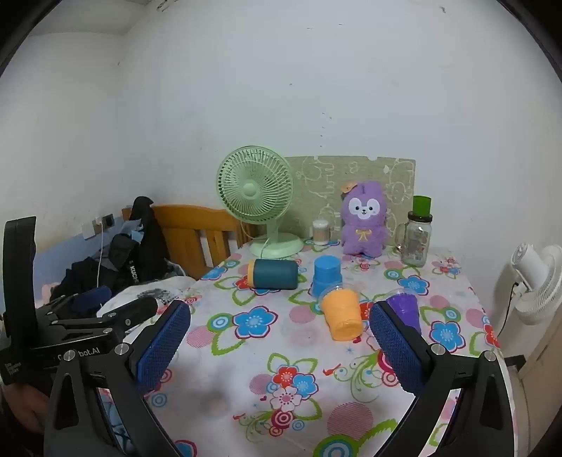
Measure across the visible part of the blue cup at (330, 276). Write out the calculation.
Real span ≈ 5.9 cm
Edge pixels: (313, 275), (342, 278)
Span in the image = √((342 - 313)² + (278 - 275)²) = 29 px
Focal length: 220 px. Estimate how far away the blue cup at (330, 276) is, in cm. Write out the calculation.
Depth = focal length × real span / span in the image = 220 × 5.9 / 29 = 44.8 cm
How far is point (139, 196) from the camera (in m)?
0.965
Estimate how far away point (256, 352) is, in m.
0.322
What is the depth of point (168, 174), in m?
0.911
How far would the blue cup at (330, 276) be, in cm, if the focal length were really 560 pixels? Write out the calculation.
Depth = focal length × real span / span in the image = 560 × 5.9 / 29 = 113.9 cm
